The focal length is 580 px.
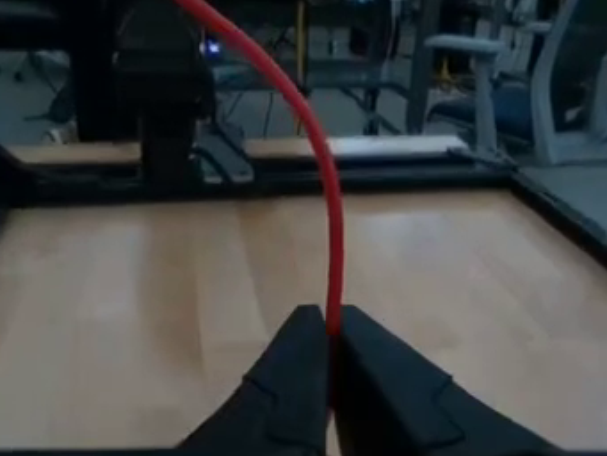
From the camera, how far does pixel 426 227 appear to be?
0.56 meters

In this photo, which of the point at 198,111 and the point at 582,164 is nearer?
the point at 198,111

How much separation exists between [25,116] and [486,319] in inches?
131.93

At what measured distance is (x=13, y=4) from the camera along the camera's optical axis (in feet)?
2.85

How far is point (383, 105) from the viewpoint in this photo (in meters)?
3.49

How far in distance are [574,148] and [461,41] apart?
54.1 cm

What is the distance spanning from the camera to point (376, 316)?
1.393 ft

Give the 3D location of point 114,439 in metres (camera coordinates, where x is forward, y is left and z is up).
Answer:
(0.305, 0.102, -0.114)

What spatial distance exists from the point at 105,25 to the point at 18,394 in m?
0.70

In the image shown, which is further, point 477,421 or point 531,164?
point 531,164

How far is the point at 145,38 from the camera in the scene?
1.630ft

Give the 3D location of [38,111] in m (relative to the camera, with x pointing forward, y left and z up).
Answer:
(3.338, 1.573, 0.690)

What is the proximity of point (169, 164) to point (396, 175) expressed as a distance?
0.24 meters

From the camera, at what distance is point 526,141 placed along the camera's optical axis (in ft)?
6.39

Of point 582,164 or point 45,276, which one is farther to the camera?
point 582,164

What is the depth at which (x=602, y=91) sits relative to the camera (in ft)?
6.53

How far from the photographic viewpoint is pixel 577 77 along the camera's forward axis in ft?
6.32
